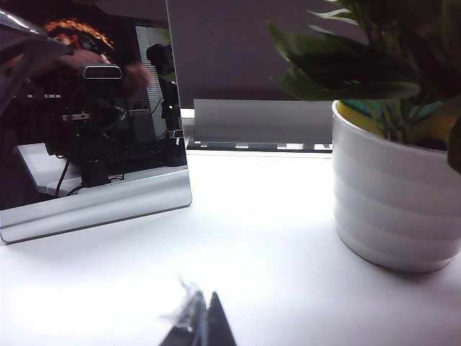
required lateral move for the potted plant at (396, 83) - Right
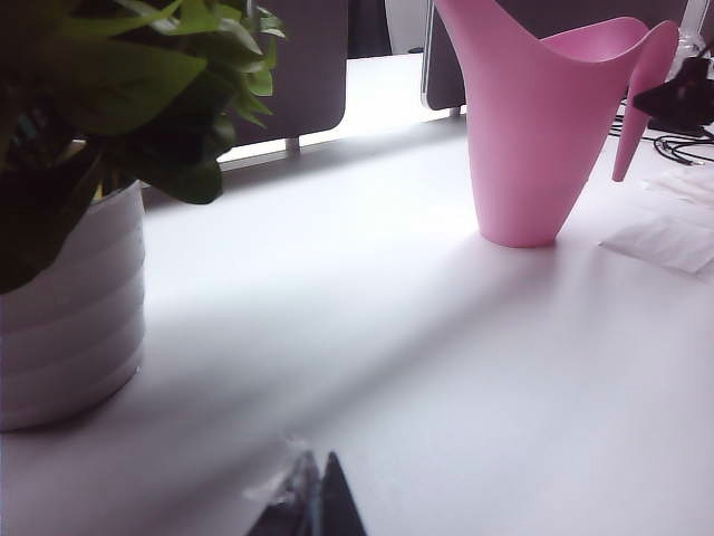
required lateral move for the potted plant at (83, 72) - Left
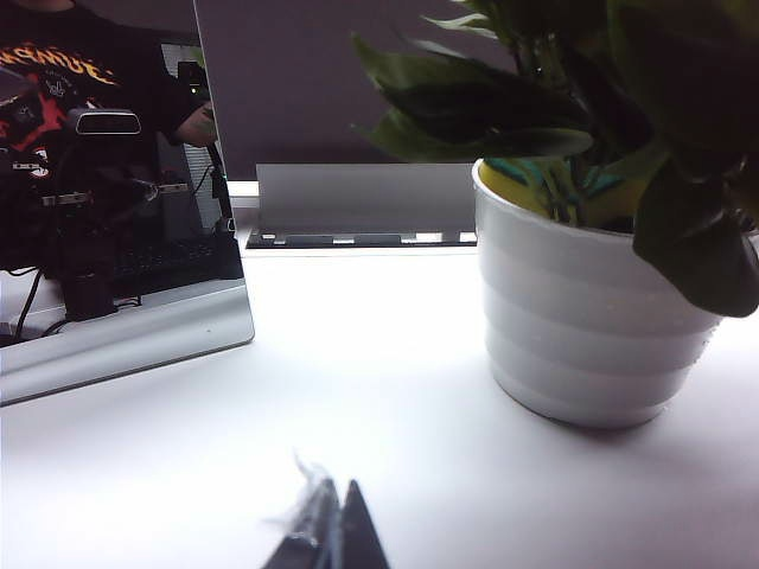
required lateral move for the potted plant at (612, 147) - Right
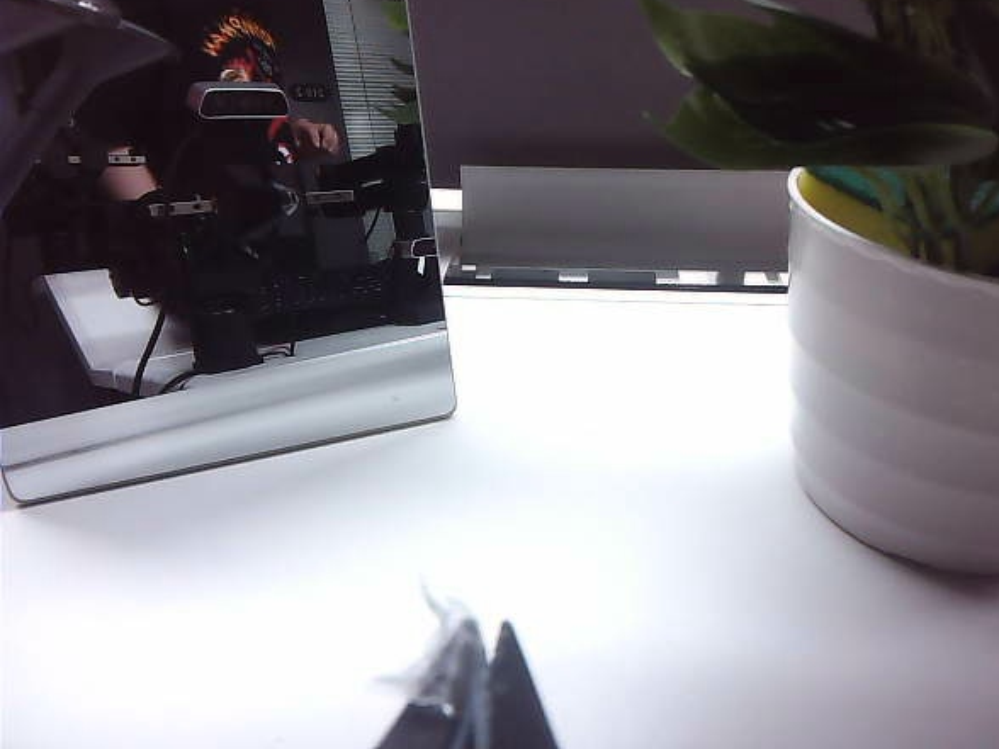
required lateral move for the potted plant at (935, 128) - Right
